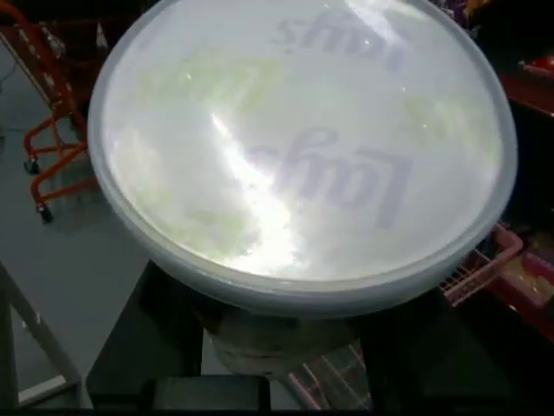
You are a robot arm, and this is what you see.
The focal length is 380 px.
The spot at (139,266) is less than 2.7 meters from camera, true? Answer: Yes.
The spot at (66,257) is less than 0.6 meters from camera, true? Answer: No.
The spot at (519,88) is less than 0.47 meters from camera, true? Answer: No.
The spot at (509,217) is less than 0.7 meters from camera, true? Answer: No.
The spot at (5,230) is less than 0.9 meters from camera, true? Answer: No.
